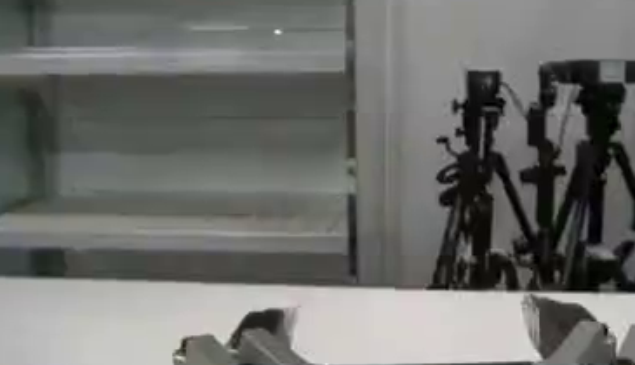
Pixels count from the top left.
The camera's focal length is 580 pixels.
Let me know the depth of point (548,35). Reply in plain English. Looking through the camera, point (548,35) is about 156 centimeters away.
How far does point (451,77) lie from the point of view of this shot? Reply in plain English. Point (451,77) sits 161 centimeters from the camera.
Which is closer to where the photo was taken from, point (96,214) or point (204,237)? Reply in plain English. For point (96,214) versus point (204,237), closer to the camera is point (204,237).
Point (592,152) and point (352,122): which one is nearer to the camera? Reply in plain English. Comparing point (592,152) with point (352,122), the nearer to the camera is point (352,122).
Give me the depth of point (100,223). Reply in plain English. Seen from the camera, point (100,223) lies at a depth of 135 centimeters.
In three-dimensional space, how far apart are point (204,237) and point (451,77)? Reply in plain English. The direct distance between point (204,237) and point (451,77) works out to 84 centimeters.
